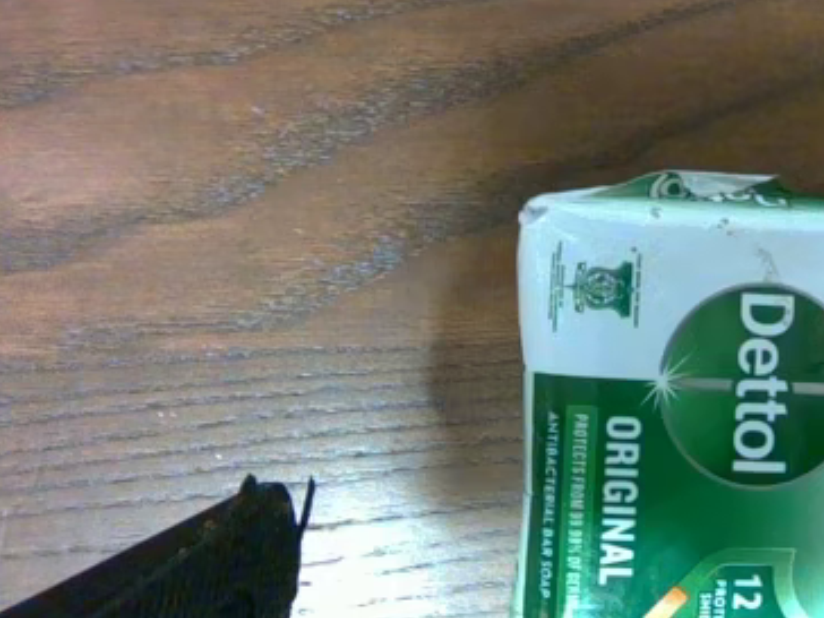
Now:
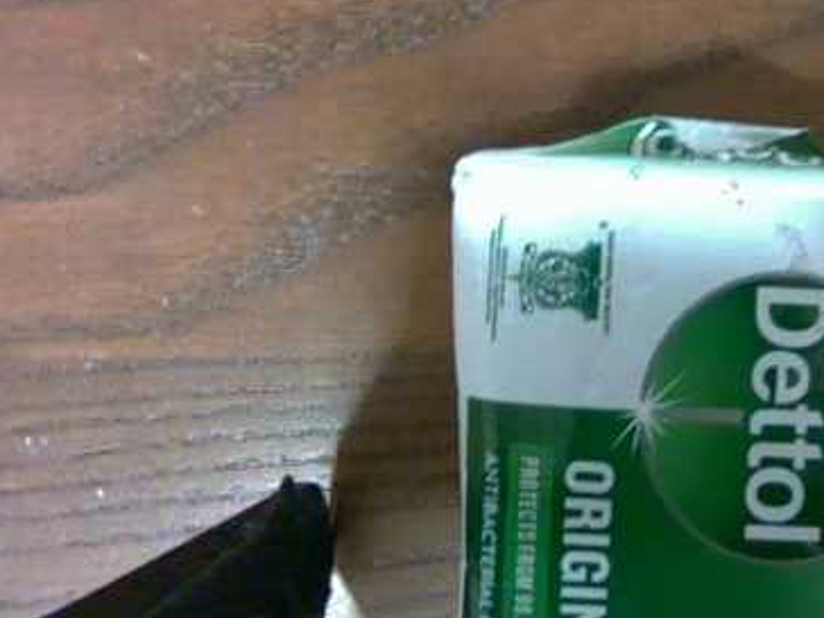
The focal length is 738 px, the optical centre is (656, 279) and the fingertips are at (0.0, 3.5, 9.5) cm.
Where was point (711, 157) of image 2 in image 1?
[708, 199]
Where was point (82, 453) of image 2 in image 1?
[203, 424]
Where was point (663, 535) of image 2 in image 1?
[675, 468]
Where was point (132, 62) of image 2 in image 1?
[247, 113]
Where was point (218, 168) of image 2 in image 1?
[316, 198]
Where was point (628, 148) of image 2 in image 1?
[648, 192]
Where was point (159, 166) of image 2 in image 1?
[269, 196]
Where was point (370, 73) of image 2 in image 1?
[437, 125]
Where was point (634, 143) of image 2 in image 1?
[652, 189]
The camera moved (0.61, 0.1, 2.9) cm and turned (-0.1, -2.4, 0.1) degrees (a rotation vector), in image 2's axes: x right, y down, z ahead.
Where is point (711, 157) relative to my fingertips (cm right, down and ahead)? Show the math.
Match in image 1: (708, 199)
Lens distortion: small
Without the rotation = (708, 199) rotated by (0.1, 2.4, -0.1) degrees = (739, 197)
Shift in y = 197 - 157 = 40 px
Pixels from centre = 197 - 279 = -82 px
Depth = (focal length * move down - pixels from centre * move ahead) / shift = (738 * 0.1 - (-82) * 2.9) / 40 = (73.8 - (-237.8)) / 40 = 311.6 / 40 = 7.8 cm
Right of the camera = (x - centre x) * depth / focal length = (711 - 656) * 7.8 / 738 = 0.6 cm
Down from the camera = (y - centre y) * depth / focal length = (157 - 279) * 7.8 / 738 = -1.3 cm
From the fingertips = (right, down, depth) - fingertips = (0.6, -1.3, 7.8) - (0.0, 3.5, 9.5) = (0.6, -4.8, -1.7) cm
Is that point where the fingertips would close? no
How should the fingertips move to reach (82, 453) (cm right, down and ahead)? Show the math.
Match in image 1: (203, 424)
Lens distortion: small
Without the rotation = (203, 424) rotated by (0.1, 2.4, -0.1) degrees = (245, 420)
Shift in x = 245 - 82 = 163 px
Pixels from centre = 245 - 656 = -411 px
Depth = (focal length * move right - pixels from centre * move ahead) / shift = (738 * 0.61 - (-411) * 2.9) / 163 = (450.18 - (-1191.9)) / 163 = 1642.08 / 163 = 10.1 cm
Right of the camera = (x - centre x) * depth / focal length = (82 - 656) * 10.1 / 738 = -7.9 cm
Down from the camera = (y - centre y) * depth / focal length = (453 - 279) * 10.1 / 738 = 2.4 cm
From the fingertips = (right, down, depth) - fingertips = (-7.9, 2.4, 10.1) - (0.0, 3.5, 9.5) = (-7.9, -1.1, 0.6) cm
Is that point where the fingertips would close? no
